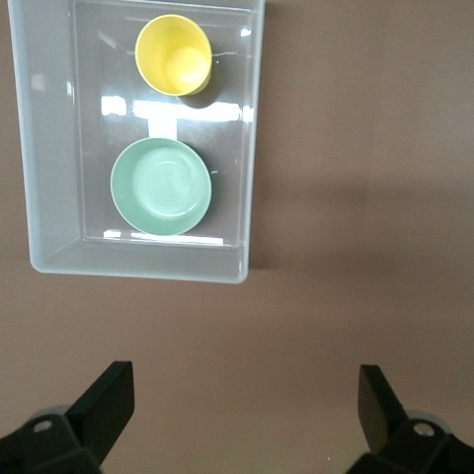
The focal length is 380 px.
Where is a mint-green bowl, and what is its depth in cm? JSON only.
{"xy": [160, 178], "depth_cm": 49.9}
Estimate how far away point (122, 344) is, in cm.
55.5
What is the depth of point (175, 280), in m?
0.53
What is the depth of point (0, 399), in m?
0.57
